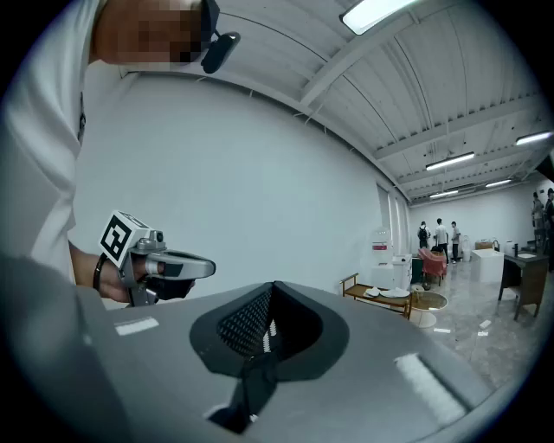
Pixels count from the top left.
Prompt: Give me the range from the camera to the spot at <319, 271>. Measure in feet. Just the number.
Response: 4.1

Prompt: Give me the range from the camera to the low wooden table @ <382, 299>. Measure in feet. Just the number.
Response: 2.9

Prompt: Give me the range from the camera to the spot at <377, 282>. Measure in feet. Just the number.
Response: 4.4

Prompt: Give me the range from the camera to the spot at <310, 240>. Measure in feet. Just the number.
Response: 4.0

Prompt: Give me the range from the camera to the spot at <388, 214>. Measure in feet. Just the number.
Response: 9.8

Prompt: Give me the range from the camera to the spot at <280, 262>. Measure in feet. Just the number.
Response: 3.4

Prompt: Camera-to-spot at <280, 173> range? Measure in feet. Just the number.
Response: 3.8

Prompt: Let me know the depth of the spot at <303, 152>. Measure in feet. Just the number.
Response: 4.5

